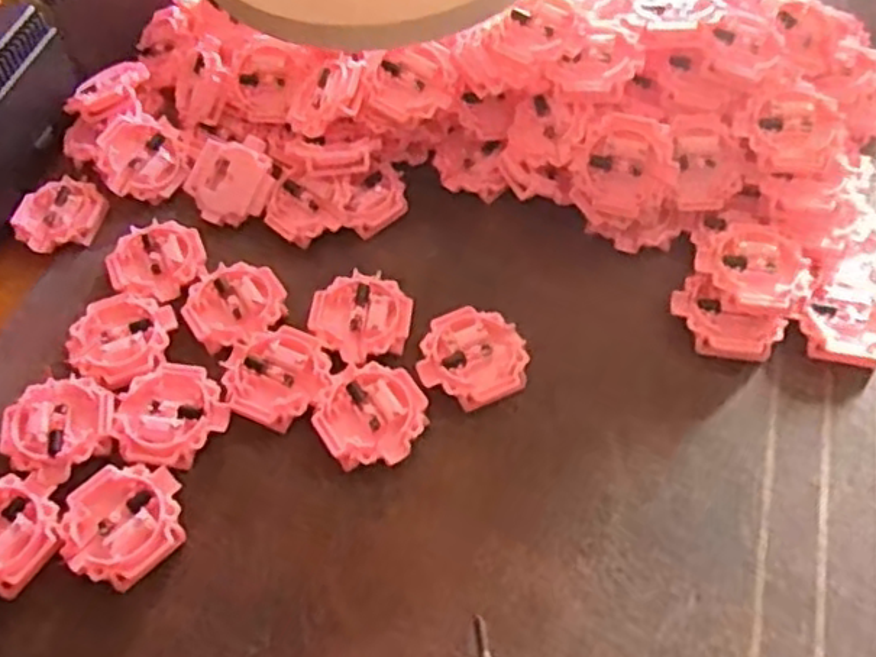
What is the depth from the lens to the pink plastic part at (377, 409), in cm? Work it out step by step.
Opposite edges: (311, 420), (428, 421)
Physical size across the view ≈ 5.7 cm
Size in the image = √((428 − 311)² + (421 − 420)²) = 117 px
Focal length ≈ 840 px
Depth = focal length × physical size / size in the image = 840 × 5.7 / 117 = 40.9 cm
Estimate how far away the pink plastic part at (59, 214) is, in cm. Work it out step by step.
Opposite edges: (12, 214), (105, 214)
Physical size across the view ≈ 5.5 cm
Size in the image = 105 − 12 = 93 px
Depth = focal length × physical size / size in the image = 840 × 5.5 / 93 = 49.7 cm
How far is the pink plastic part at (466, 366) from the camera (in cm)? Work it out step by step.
Opposite edges: (416, 361), (530, 361)
Physical size across the view ≈ 5.7 cm
Size in the image = 530 − 416 = 114 px
Depth = focal length × physical size / size in the image = 840 × 5.7 / 114 = 42.0 cm
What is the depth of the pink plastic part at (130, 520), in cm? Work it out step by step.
Opposite edges: (58, 530), (184, 530)
Physical size across the view ≈ 5.7 cm
Size in the image = 184 − 58 = 126 px
Depth = focal length × physical size / size in the image = 840 × 5.7 / 126 = 38.0 cm
